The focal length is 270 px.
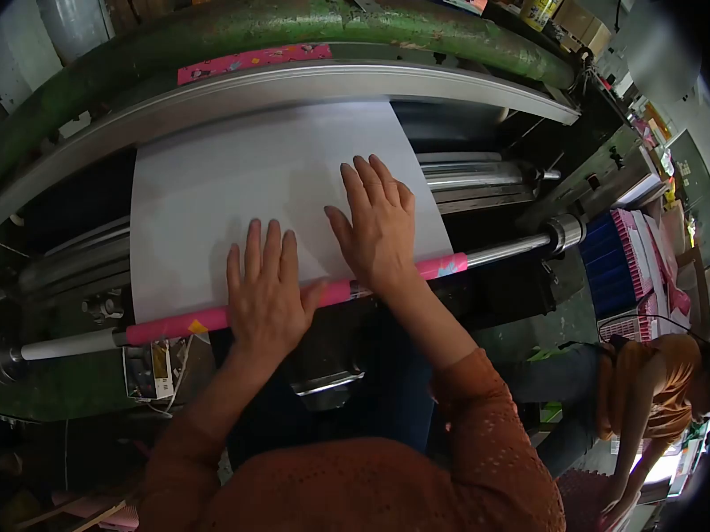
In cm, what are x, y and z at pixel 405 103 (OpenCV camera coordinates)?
(11.8, -35.7, 51.5)

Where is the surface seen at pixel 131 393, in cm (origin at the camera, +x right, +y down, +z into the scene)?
(-74.3, 43.2, 60.6)

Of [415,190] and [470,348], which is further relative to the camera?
[415,190]

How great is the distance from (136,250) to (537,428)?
4.646 feet

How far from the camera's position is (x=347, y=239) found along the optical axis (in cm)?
28.9

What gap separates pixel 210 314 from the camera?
29.3 cm

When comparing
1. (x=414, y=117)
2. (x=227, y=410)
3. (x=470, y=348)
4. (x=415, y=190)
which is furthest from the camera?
(x=414, y=117)

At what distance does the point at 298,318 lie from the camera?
0.280 meters

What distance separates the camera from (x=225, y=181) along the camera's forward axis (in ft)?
1.110

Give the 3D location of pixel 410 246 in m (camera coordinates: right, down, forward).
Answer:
(0.061, -0.022, 0.296)

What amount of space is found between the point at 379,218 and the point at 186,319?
25.6 centimetres

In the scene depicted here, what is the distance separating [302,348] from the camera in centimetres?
87.4

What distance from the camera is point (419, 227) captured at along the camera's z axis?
1.285 ft

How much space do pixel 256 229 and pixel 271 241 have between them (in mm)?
22

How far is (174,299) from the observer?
0.289 meters

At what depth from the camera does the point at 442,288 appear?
888 mm

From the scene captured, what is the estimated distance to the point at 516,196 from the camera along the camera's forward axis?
18.38 inches

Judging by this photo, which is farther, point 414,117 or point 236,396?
point 414,117

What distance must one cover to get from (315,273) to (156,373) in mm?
768

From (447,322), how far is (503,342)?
121.8 centimetres

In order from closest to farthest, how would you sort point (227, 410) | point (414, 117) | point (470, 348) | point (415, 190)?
1. point (227, 410)
2. point (470, 348)
3. point (415, 190)
4. point (414, 117)

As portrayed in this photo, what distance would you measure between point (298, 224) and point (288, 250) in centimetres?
7.0
